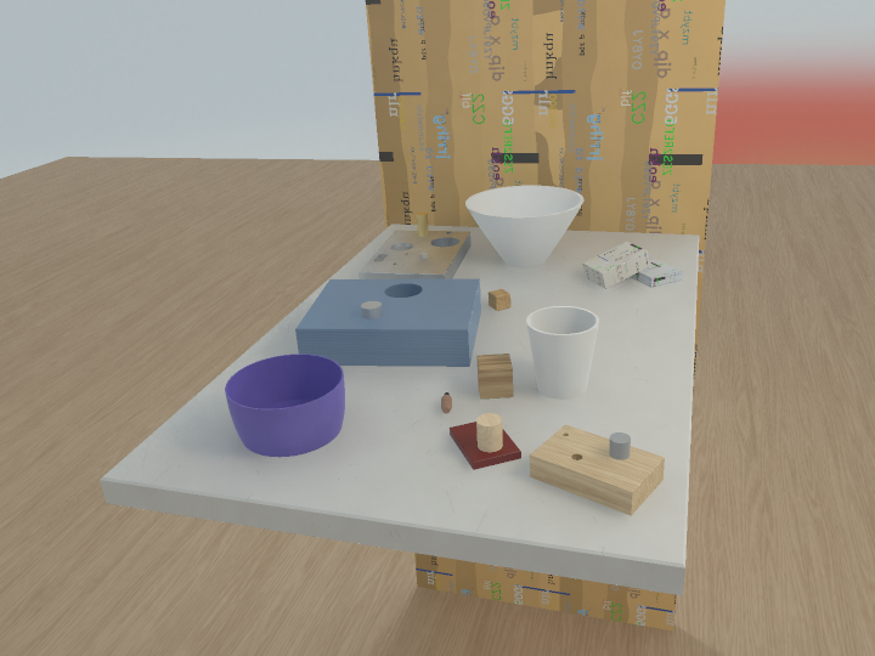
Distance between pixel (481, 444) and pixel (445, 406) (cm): 9 cm
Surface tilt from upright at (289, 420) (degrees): 2 deg
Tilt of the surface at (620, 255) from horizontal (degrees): 14 deg
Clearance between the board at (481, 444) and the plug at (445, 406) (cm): 3 cm
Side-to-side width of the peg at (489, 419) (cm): 2 cm
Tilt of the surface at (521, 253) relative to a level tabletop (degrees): 58 deg
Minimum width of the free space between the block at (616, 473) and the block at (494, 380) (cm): 10 cm
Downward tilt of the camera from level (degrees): 24 deg
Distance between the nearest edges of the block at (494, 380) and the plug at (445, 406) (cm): 3 cm
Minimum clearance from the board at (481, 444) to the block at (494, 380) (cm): 5 cm
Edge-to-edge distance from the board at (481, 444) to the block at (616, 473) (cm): 2 cm
